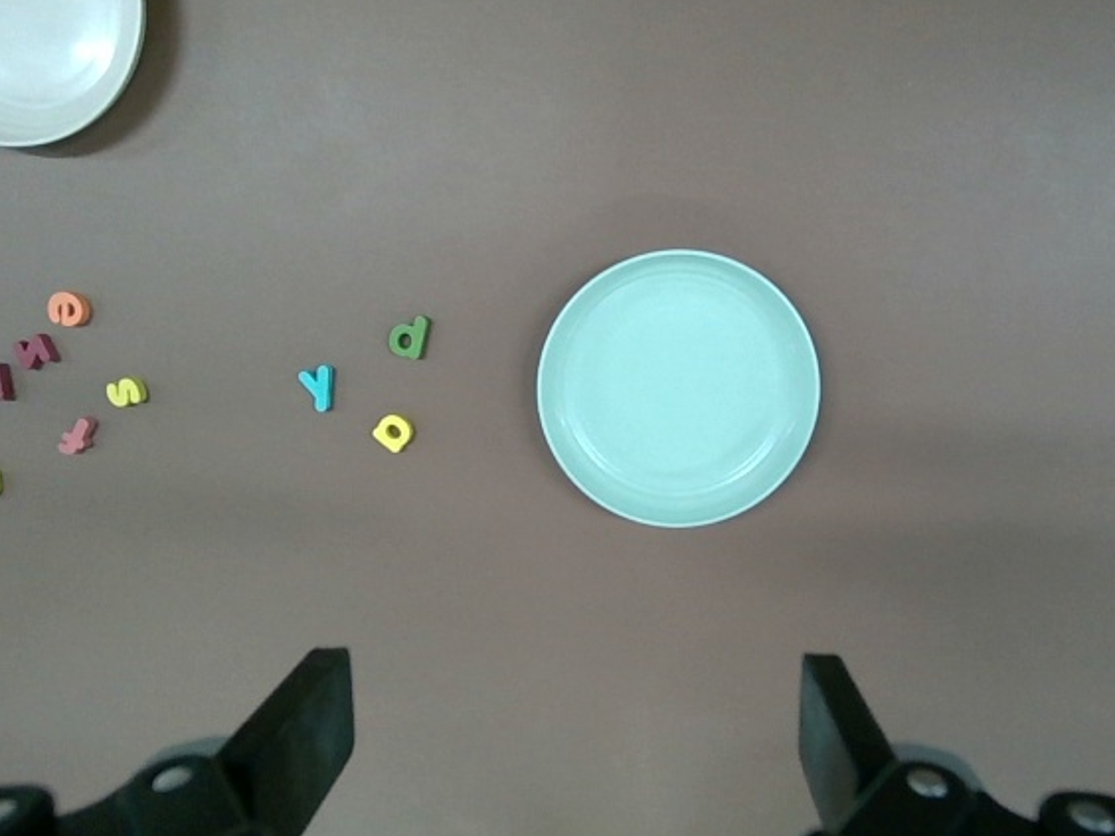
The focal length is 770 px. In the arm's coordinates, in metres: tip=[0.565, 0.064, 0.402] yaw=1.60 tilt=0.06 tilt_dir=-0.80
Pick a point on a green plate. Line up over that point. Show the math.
Green plate: at (679, 388)
Where the gripper would land: (637, 388)
Error right in the image ≈ 0.031 m
Error up in the image ≈ -0.001 m
Image right, in the arm's axes = (cos(yaw), sin(yaw)) = (cos(1.60), sin(1.60)) = (-0.029, 1.000)
Image up, in the arm's axes = (-sin(yaw), cos(yaw)) = (-1.000, -0.029)
Move = error right * image right + error up * image up = 0.031 * (-0.029, 1.000) + (-0.001) * (-1.000, -0.029) = (0.000, 0.031) m
New position = tip + move = (0.565, 0.064) + (0.000, 0.031) = (0.565, 0.095) m
Distance to move = sqrt(0.000^2 + 0.031^2) = 0.031 m
Already lined up (within 0.02 m)? 0.031 >= 0.02, so no
